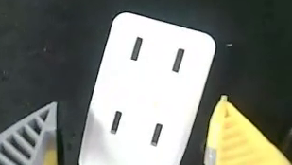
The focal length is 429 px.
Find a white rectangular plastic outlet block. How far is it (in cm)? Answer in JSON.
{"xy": [145, 104], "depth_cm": 11.9}
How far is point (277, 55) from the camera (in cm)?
14.0
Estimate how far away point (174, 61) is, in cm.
11.7
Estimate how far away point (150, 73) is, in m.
0.118
